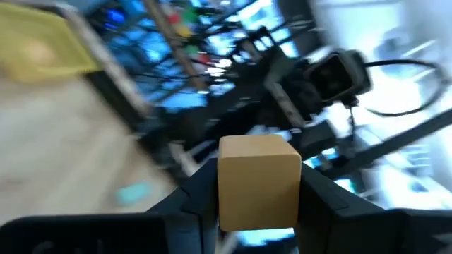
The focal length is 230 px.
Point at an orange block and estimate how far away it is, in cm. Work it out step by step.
Location: (258, 180)
Opposite edges: (217, 183), (300, 181)
Size in pixels = √((300 - 217)² + (183 - 181)²) = 83 px
True size ≈ 2.9 cm
Depth = focal length · true size / size in pixels = 230 · 2.9 / 83 = 8.0 cm
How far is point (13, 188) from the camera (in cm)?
27.8
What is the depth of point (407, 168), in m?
2.940
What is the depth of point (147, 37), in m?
2.457
